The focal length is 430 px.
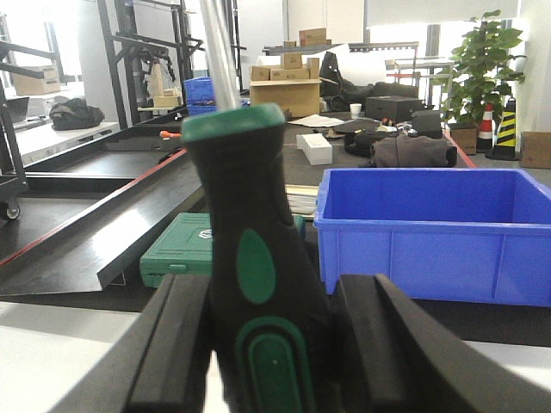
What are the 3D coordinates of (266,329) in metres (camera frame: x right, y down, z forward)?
(-0.002, 0.029, 0.092)

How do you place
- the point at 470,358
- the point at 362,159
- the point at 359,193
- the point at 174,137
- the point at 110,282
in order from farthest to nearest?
1. the point at 174,137
2. the point at 362,159
3. the point at 359,193
4. the point at 110,282
5. the point at 470,358

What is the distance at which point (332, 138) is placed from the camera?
7.186ft

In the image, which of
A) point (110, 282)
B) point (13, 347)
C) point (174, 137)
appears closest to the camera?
point (13, 347)

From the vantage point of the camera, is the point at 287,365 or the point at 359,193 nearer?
the point at 287,365

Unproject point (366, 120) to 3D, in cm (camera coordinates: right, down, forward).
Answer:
(52.9, -41.9, 247.4)

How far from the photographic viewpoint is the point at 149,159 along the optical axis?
7.835 ft

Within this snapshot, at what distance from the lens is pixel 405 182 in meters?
1.080

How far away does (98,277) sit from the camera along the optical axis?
0.833 meters

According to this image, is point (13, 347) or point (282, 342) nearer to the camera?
point (282, 342)

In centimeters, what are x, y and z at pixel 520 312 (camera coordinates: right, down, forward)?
(45.4, 22.2, 79.7)

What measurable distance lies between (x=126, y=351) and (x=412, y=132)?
6.900ft

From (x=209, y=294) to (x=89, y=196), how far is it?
1.920 meters

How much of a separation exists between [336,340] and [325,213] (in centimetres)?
82.0

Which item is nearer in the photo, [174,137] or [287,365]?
[287,365]

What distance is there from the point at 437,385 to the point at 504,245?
78.5cm

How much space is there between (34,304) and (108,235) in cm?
24.7

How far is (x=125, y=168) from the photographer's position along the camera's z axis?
7.361 ft

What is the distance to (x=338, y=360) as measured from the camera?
0.098 m

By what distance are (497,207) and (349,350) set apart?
3.597 ft

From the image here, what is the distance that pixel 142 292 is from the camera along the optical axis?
0.949 m

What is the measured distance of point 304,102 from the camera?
274.5cm

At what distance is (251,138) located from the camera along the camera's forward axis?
0.293 ft
